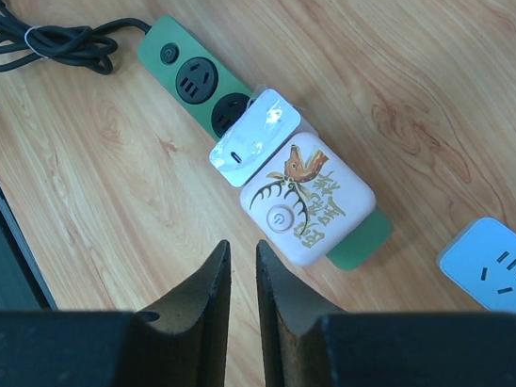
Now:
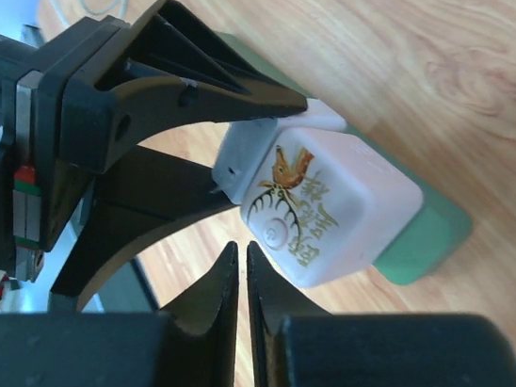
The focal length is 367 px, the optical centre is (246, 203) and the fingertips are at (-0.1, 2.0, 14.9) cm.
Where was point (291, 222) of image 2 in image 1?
[299, 210]
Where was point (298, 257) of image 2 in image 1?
[302, 240]
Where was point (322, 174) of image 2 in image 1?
[335, 174]
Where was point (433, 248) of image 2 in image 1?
[376, 242]
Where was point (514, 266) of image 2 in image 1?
[414, 262]
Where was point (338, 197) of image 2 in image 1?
[348, 193]
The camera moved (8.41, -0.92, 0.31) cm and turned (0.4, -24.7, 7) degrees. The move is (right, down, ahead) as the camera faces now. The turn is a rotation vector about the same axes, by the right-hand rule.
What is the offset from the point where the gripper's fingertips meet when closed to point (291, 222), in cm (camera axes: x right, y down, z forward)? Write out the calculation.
In image 1: (299, 210)
Lens distortion: small
Without the rotation = (299, 210) rotated by (-0.4, 24.7, -7) degrees = (484, 195)
Parallax in x = 484 − 291 = 193 px
Pixels from centre = 484 − 246 = 238 px
Depth = (focal length × move right − pixels from centre × move ahead) / parallax = (367 × 8.41 − 238 × 0.31) / 193 = (3086.47 − 73.78) / 193 = 3012.69 / 193 = 15.6 cm
Right of the camera = (x − centre x) × depth / focal length = (291 − 246) × 15.6 / 367 = 1.9 cm
Down from the camera = (y − centre y) × depth / focal length = (222 − 203) × 15.6 / 367 = 0.8 cm
From the fingertips = (right, down, depth) − fingertips = (1.9, 0.8, 15.6) − (-0.1, 2.0, 14.9) = (2.0, -1.2, 0.7) cm
Is that point where the fingertips would close? maybe
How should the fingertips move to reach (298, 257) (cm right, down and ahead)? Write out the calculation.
In image 1: (302, 240)
Lens distortion: small
Without the rotation = (302, 240) rotated by (-0.4, 24.7, -7) degrees = (493, 230)
Parallax in x = 493 − 298 = 195 px
Pixels from centre = 493 − 246 = 247 px
Depth = (focal length × move right − pixels from centre × move ahead) / parallax = (367 × 8.41 − 247 × 0.31) / 195 = (3086.47 − 76.57) / 195 = 3009.9 / 195 = 15.4 cm
Right of the camera = (x − centre x) × depth / focal length = (298 − 246) × 15.4 / 367 = 2.2 cm
Down from the camera = (y − centre y) × depth / focal length = (257 − 203) × 15.4 / 367 = 2.3 cm
From the fingertips = (right, down, depth) − fingertips = (2.2, 2.3, 15.4) − (-0.1, 2.0, 14.9) = (2.3, 0.3, 0.5) cm
Is that point where the fingertips would close? maybe
